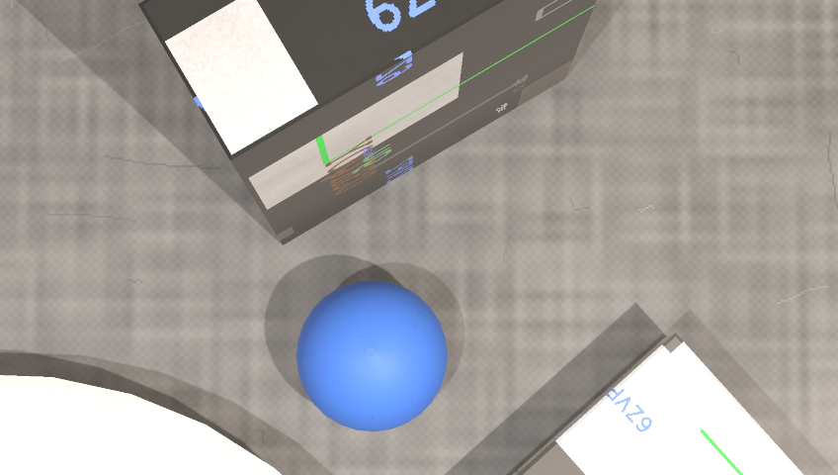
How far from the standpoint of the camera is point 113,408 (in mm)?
572

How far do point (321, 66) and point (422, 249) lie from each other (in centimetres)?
17.4

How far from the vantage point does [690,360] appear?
568mm

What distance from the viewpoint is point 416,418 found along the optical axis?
59.5cm

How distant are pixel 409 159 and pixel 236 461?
9.1cm

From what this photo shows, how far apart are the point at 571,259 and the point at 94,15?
0.148m

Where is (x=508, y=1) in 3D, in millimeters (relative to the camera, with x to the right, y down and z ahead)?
(18, -47, 437)

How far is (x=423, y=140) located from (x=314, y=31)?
130mm

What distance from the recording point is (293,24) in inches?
17.00

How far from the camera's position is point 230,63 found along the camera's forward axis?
0.431 meters

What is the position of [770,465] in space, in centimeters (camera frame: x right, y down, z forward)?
(9.1, 5.9, 56.6)

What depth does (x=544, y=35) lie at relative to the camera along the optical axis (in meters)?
0.506

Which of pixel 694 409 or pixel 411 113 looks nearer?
pixel 411 113

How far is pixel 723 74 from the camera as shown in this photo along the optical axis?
605 mm

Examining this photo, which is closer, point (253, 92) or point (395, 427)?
point (253, 92)

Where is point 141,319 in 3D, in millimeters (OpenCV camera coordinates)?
(-76, 22, 598)

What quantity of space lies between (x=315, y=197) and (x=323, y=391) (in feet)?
0.172

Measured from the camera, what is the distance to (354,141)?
1.625 ft

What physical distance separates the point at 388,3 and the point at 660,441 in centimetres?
18.0

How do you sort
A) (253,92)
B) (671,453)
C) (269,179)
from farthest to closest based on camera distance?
(671,453)
(269,179)
(253,92)

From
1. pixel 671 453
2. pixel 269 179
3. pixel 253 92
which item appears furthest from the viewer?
pixel 671 453

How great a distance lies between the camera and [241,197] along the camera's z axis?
60.1 cm
